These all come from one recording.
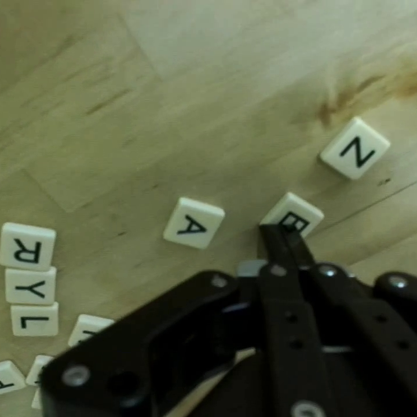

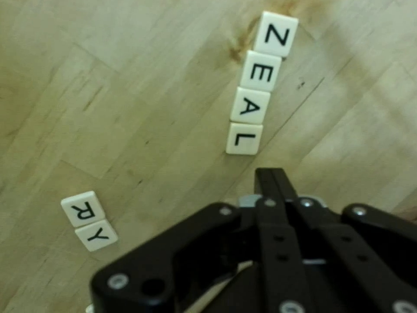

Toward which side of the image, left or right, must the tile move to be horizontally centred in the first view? Left
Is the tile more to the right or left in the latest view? Left
